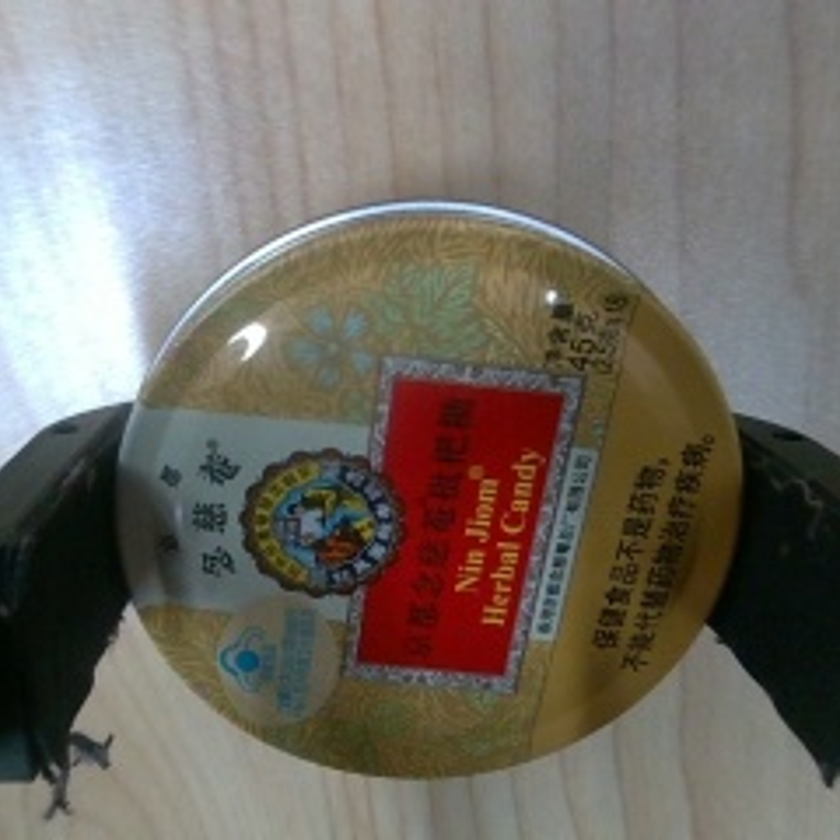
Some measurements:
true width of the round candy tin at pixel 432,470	6.5 cm.
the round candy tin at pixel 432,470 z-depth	7.8 cm.
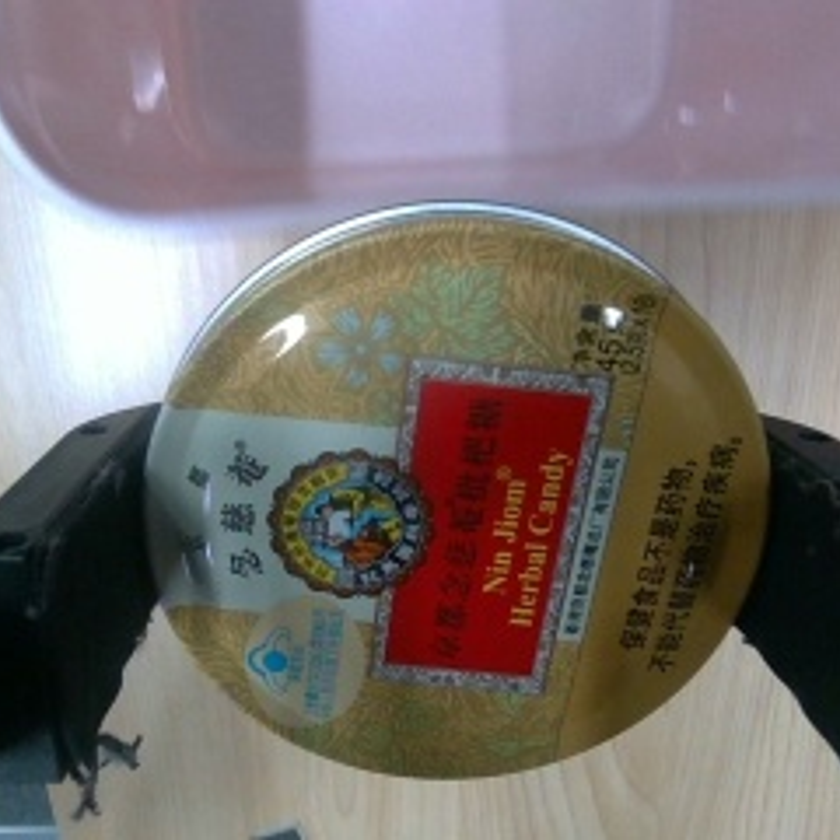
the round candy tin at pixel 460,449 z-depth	7.9 cm.
